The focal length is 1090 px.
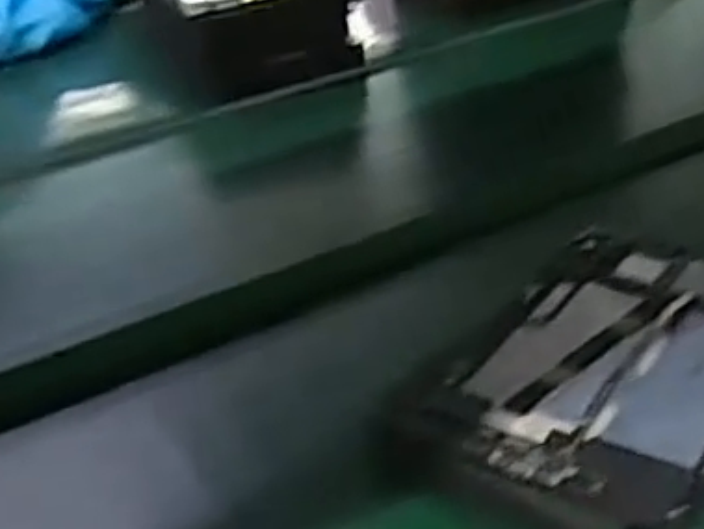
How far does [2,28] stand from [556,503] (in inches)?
32.04

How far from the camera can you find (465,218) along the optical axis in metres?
1.15

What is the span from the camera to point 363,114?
1.07 meters

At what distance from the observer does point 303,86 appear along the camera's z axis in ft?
3.37

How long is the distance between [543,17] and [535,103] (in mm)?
92

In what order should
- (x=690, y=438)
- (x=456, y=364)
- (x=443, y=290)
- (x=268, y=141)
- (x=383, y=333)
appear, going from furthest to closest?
(x=268, y=141)
(x=443, y=290)
(x=383, y=333)
(x=456, y=364)
(x=690, y=438)

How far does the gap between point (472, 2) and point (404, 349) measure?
492mm

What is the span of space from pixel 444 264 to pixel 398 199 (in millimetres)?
152

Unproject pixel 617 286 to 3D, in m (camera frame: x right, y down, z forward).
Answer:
(0.160, 0.013, 0.652)

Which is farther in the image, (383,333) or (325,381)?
(383,333)

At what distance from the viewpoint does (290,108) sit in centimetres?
106.6

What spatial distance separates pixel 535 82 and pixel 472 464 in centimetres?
69.9

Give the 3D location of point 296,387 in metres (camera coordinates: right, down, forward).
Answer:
(-0.036, 0.080, 0.723)

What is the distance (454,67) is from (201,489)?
63.4 centimetres

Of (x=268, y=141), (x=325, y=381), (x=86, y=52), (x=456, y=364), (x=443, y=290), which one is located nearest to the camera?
(x=456, y=364)

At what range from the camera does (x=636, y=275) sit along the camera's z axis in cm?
65.8

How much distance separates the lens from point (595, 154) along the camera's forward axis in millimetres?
1211

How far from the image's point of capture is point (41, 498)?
0.62 metres

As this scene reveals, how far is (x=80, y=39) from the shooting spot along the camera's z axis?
3.983 ft

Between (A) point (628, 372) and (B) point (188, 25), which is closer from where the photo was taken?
(A) point (628, 372)

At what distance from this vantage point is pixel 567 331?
2.044ft

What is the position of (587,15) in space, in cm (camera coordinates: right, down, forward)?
(25.5, -26.9, 115.8)

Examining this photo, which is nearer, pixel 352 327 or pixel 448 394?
pixel 448 394
